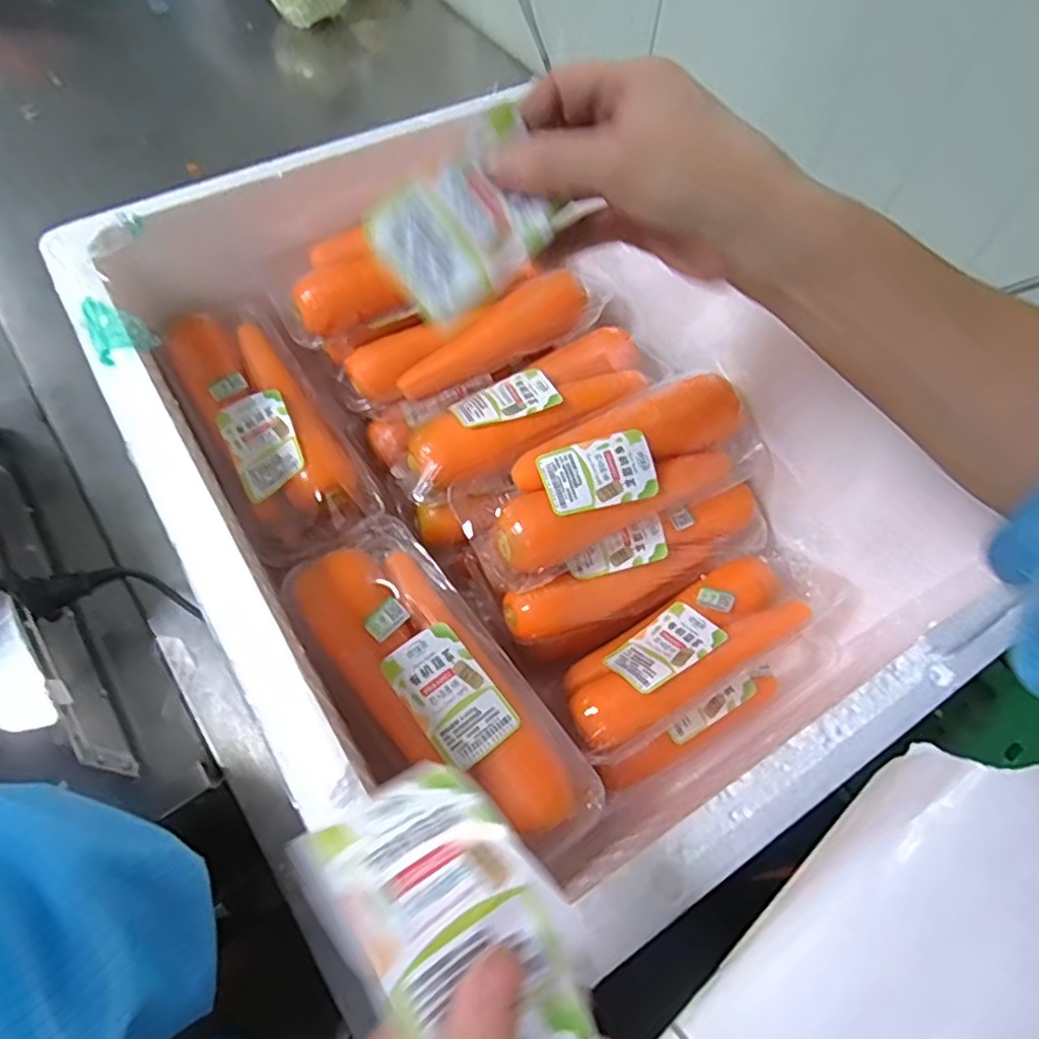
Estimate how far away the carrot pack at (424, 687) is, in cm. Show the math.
Edge pixels: (318, 549), (554, 854)
Real size ≈ 23.9 cm
Size in pixels = √((554 - 318)² + (854 - 549)²) = 386 px
Focal length ≈ 670 px
Depth = focal length × real size / size in pixels = 670 × 23.9 / 386 = 41.5 cm
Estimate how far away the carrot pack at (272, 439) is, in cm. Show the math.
Edge pixels: (198, 314), (324, 544)
Real size ≈ 19.6 cm
Size in pixels = √((324 - 198)² + (544 - 314)²) = 262 px
Depth = focal length × real size / size in pixels = 670 × 19.6 / 262 = 50.1 cm
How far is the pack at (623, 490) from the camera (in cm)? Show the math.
Edge pixels: (472, 541), (745, 411)
Real size ≈ 22.0 cm
Size in pixels = √((745 - 472)² + (541 - 411)²) = 302 px
Depth = focal length × real size / size in pixels = 670 × 22.0 / 302 = 48.8 cm
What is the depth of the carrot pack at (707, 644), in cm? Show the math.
Edge pixels: (575, 727), (826, 569)
Real size ≈ 21.7 cm
Size in pixels = √((826 - 575)² + (727 - 569)²) = 297 px
Depth = focal length × real size / size in pixels = 670 × 21.7 / 297 = 49.0 cm
